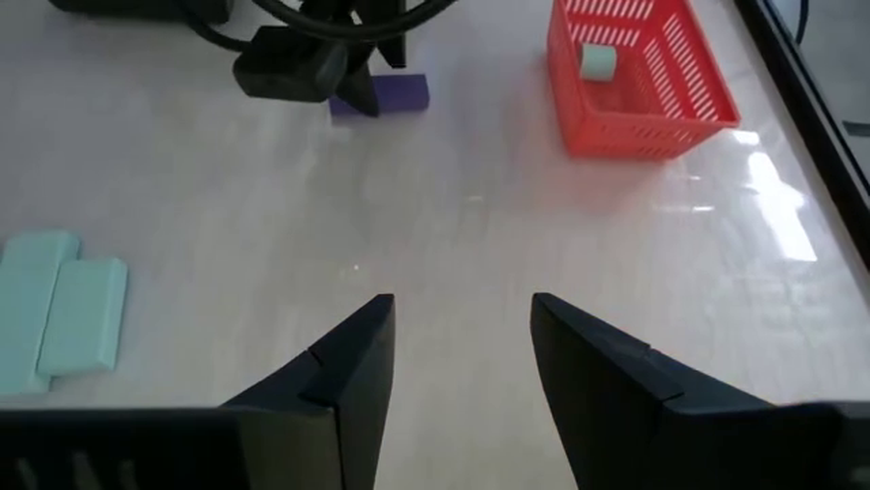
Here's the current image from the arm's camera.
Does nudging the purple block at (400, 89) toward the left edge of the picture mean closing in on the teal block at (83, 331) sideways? yes
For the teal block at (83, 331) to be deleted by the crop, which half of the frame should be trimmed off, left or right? left
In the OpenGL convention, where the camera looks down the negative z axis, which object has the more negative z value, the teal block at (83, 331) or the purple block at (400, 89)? the purple block
